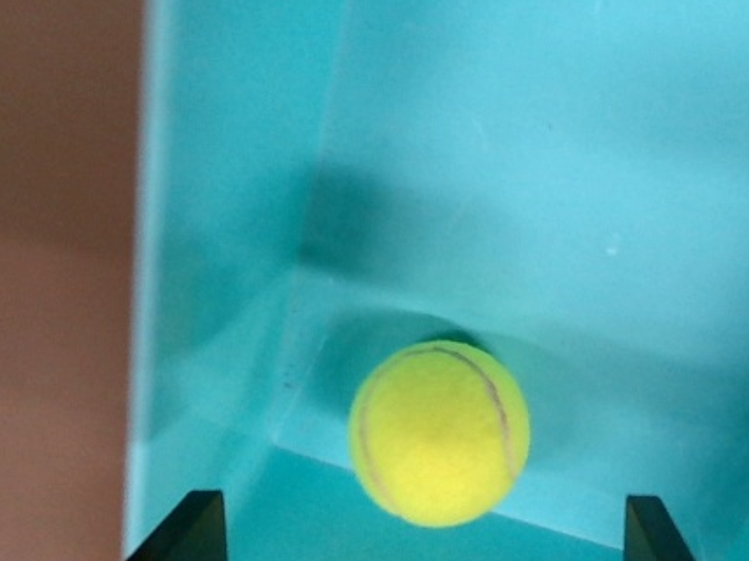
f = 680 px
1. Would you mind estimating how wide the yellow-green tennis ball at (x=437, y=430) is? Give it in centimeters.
I'd put it at 6.4 cm.
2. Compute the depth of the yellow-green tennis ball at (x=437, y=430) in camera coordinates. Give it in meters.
0.228 m.
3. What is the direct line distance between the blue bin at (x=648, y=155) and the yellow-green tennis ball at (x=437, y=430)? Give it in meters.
Around 0.115 m.
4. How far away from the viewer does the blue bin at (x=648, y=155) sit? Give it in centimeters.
The blue bin at (x=648, y=155) sits about 22.4 cm away.
